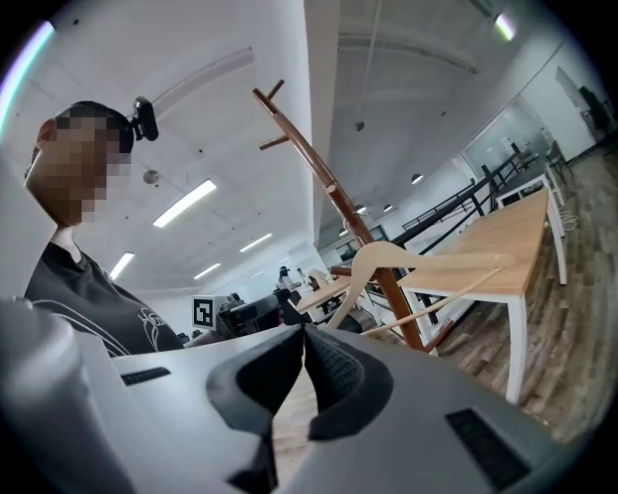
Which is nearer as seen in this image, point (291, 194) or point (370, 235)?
point (370, 235)

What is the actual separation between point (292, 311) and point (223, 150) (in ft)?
8.63

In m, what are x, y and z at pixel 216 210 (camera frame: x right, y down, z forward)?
(-2.128, -0.855, 3.090)

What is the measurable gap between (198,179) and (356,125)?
9.747ft

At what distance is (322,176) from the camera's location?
0.990ft

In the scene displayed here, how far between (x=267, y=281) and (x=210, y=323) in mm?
5155

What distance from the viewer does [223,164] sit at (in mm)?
2243

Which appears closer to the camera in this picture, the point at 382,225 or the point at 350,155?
the point at 350,155

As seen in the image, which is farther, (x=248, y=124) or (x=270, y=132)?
(x=270, y=132)

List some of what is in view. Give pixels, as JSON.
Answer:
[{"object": "hanger", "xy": [387, 260]}]

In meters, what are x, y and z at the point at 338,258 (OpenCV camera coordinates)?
(1.143, 0.457, 5.675)

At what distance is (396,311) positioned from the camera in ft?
0.83

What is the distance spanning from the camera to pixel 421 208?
5.15 metres

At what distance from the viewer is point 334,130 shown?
215.8 cm

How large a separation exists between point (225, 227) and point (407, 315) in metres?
4.34

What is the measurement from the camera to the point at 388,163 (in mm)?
3500

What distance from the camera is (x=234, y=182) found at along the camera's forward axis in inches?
106.50

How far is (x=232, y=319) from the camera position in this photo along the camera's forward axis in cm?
25.8
